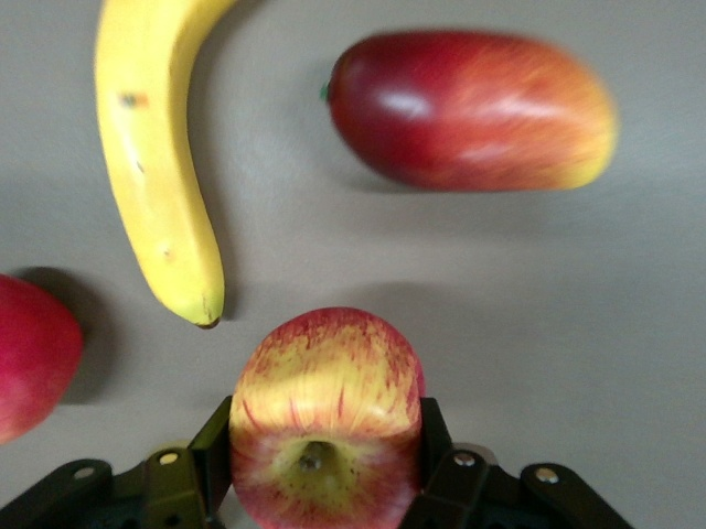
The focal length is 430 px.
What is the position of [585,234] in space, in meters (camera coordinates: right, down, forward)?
(0.120, -0.018, 0.222)

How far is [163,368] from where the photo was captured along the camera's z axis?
0.784ft

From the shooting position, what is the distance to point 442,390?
240 millimetres

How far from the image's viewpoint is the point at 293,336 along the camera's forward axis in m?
0.144

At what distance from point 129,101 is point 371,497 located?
0.582ft

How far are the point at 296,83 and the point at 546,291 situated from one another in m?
0.169

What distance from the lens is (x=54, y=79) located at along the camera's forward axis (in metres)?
0.210

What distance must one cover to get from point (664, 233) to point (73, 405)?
1.112 ft

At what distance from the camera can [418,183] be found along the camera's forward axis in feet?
0.592

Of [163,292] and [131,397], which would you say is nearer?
[163,292]

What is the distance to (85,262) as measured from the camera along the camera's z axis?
8.95 inches

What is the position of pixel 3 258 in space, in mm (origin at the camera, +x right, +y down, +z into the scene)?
(-188, -6, 226)

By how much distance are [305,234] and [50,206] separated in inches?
5.29

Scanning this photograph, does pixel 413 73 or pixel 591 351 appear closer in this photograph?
pixel 413 73

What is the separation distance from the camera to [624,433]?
0.803 ft

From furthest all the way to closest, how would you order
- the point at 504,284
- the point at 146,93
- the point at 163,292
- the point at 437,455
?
the point at 504,284 → the point at 163,292 → the point at 146,93 → the point at 437,455

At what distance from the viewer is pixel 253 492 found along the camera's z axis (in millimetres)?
128
